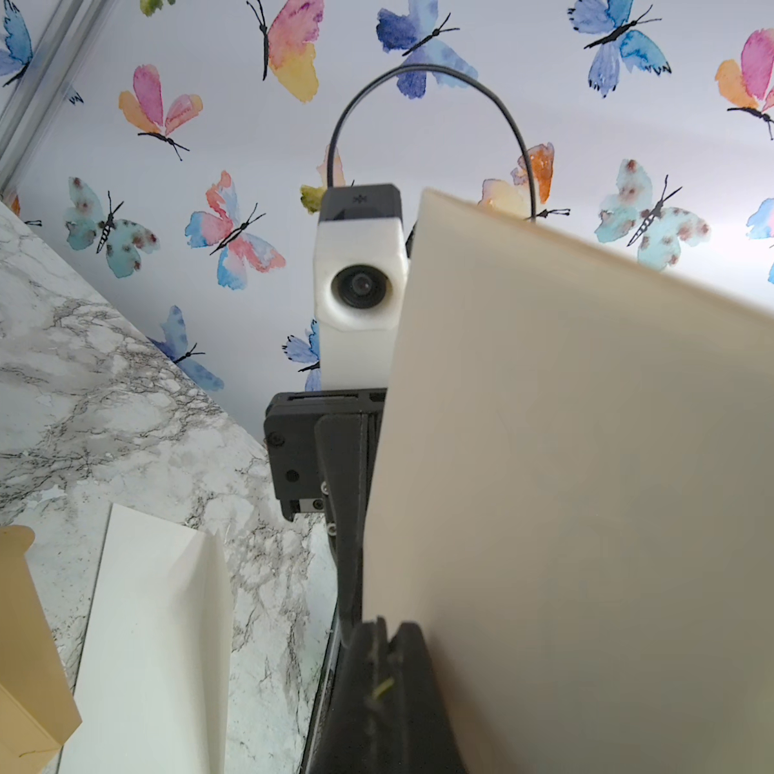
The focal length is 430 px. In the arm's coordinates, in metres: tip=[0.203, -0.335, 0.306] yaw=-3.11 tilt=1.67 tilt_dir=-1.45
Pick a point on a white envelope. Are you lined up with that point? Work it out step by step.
White envelope: at (155, 662)
Going straight down, the gripper lands at: (378, 640)
Offset right in the picture ≈ 0.023 m, ignoring height (the point only appears left of the landing spot because of the viewpoint)
Offset up in the picture ≈ 0.197 m, ignoring height (the point only appears below the landing spot because of the viewpoint)
Picture right, in the arm's axes = (cos(yaw), sin(yaw)) = (cos(-3.11), sin(-3.11)) = (-1.000, -0.032)
Picture up, in the arm's axes = (-sin(yaw), cos(yaw)) = (0.032, -1.000)
Move = offset right · picture right + offset up · picture up = 0.023 · (-1.000, -0.032) + 0.197 · (0.032, -1.000) = (-0.017, -0.198) m
Target = tip + move = (0.203, -0.335) + (-0.017, -0.198) = (0.186, -0.533) m
Distance to move = √((-0.017)² + (-0.198)²) = 0.199 m
Lined up (within 0.02 m)? 0.199 ≥ 0.02, so no
